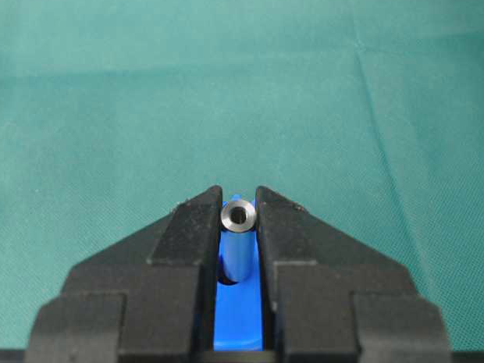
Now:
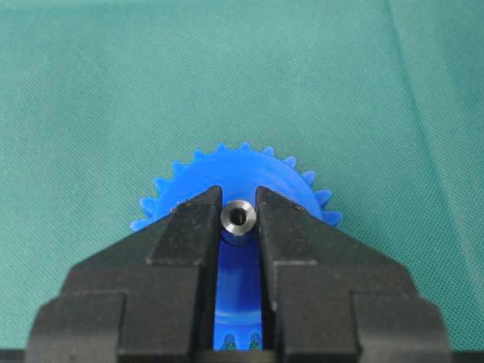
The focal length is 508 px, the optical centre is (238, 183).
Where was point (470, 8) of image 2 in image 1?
[433, 73]
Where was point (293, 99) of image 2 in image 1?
[278, 154]
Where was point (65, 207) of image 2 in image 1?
[79, 251]
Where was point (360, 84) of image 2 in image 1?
[337, 141]
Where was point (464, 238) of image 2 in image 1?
[429, 276]
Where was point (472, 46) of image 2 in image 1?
[435, 107]
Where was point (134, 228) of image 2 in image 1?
hidden
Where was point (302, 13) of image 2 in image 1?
[287, 79]
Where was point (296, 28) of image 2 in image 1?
[281, 92]
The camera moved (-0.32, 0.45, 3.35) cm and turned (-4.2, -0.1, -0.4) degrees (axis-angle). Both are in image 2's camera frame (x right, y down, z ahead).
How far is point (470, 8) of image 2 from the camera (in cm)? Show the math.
In image 1: (433, 73)
Lens distortion: small
Corrected for the turn = (433, 73) rotated by (4.2, 0.1, 0.4) degrees = (439, 35)
Parallax in x = 439 - 470 = -31 px
Pixels from centre = 439 - 238 = 201 px
Depth = (focal length * move right - pixels from centre * move ahead) / parallax = (508 * (-0.32) - 201 * 3.35) / (-31) = (-162.56 - 673.35) / (-31) = -835.91 / (-31) = 27.0 cm
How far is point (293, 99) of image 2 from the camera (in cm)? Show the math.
In image 1: (278, 154)
Lens distortion: small
Corrected for the turn = (278, 154) rotated by (4.2, 0.1, 0.4) degrees = (280, 117)
Parallax in y = 117 - 99 = 18 px
Pixels from centre = 117 - 183 = -66 px
Depth = (focal length * move down - pixels from centre * move ahead) / parallax = (508 * 0.45 - (-66) * 3.35) / 18 = (228.6 - (-221.1)) / 18 = 449.7 / 18 = 25.0 cm
